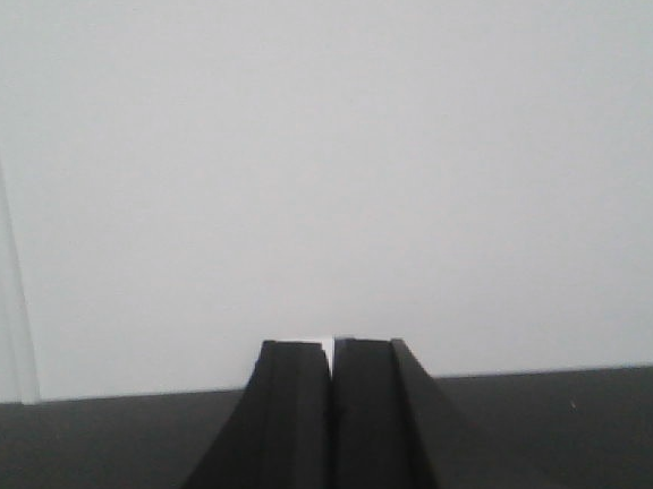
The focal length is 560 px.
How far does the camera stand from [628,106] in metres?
0.787

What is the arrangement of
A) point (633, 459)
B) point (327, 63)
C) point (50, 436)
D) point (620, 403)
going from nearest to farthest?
1. point (633, 459)
2. point (620, 403)
3. point (50, 436)
4. point (327, 63)

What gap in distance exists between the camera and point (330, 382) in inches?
3.88

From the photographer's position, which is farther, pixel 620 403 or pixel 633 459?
pixel 620 403

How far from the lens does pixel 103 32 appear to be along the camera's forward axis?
0.887 m

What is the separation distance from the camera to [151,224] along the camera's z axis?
91.9 cm

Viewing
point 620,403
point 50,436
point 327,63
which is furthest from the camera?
point 327,63

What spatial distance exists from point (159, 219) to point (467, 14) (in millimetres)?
570

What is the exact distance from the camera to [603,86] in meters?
0.788

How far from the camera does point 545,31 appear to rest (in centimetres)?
78.9

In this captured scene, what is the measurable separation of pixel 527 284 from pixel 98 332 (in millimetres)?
703

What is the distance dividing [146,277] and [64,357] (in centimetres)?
20.9

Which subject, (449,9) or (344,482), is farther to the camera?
(449,9)

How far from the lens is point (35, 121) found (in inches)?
36.45

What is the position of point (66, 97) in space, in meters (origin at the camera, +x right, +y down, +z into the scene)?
(-0.422, -0.239, 0.913)

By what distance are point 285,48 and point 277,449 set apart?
0.837 metres

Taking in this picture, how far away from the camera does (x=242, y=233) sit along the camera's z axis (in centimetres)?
89.8

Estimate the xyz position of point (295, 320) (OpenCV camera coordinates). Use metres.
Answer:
(-0.050, 0.123, 0.902)

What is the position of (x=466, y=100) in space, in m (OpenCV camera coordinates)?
(0.206, -0.213, 0.818)

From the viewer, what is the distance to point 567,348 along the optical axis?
0.839 m

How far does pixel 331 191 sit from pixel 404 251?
146 mm

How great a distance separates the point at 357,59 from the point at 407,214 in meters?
0.246

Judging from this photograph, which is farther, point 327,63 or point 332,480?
point 327,63
